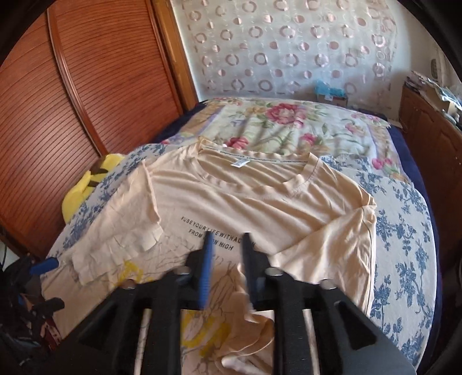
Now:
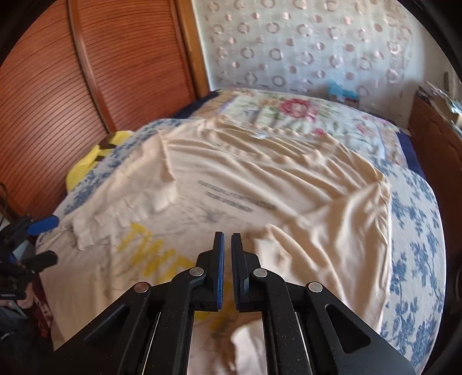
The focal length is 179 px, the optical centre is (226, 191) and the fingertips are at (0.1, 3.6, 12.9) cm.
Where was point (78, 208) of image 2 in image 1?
[75, 243]
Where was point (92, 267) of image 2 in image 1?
[94, 301]
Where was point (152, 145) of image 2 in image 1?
[137, 177]
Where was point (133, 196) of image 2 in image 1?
[122, 236]
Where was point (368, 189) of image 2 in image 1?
[350, 217]
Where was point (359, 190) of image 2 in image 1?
[342, 217]
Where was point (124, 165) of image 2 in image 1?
[112, 200]
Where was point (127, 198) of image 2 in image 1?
[117, 237]
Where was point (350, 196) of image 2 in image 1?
[331, 225]
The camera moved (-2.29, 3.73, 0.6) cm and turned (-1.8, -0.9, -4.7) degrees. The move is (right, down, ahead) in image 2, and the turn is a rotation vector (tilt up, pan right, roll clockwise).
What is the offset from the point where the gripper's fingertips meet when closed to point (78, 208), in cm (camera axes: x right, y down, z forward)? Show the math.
In image 1: (75, 243)
Lens distortion: too large to triangulate
Depth ≈ 22.3 cm
Right of the camera ≈ -25.0 cm
Down from the camera ≈ 3.0 cm
Offset = (right, down, depth) − fingertips = (-25.0, 3.0, 22.3) − (0.1, 3.6, 12.9) = (-25.1, -0.6, 9.4) cm
Would the fingertips close on that exact spot? no
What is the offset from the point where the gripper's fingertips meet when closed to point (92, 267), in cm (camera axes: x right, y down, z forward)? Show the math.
In image 1: (94, 301)
Lens distortion: too large to triangulate
Depth ≈ 16.2 cm
Right of the camera ≈ -16.9 cm
Down from the camera ≈ 9.7 cm
Offset = (right, down, depth) − fingertips = (-16.9, 9.7, 16.2) − (0.1, 3.6, 12.9) = (-17.0, 6.1, 3.3) cm
Would the fingertips close on that exact spot? no
